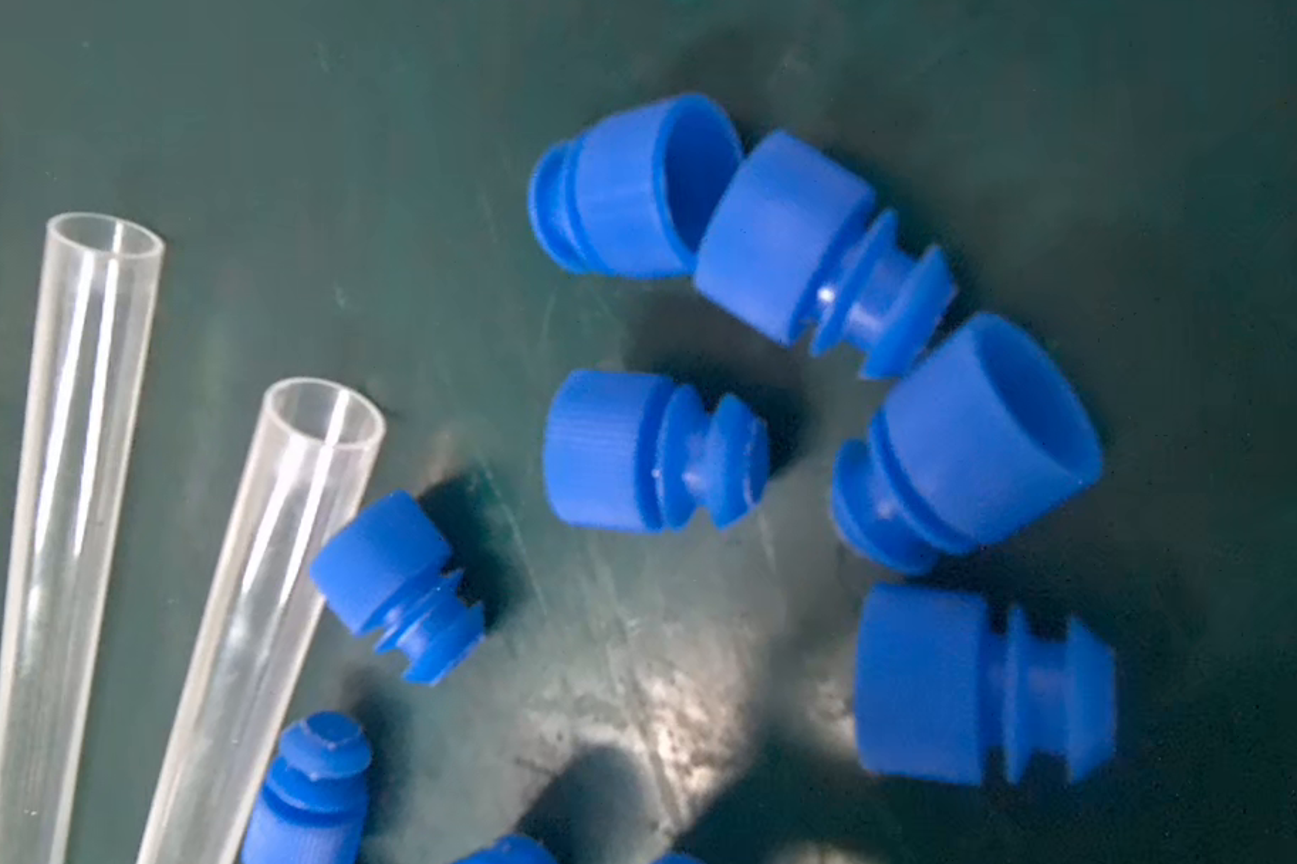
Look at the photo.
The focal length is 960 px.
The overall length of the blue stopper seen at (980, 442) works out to 22 mm.
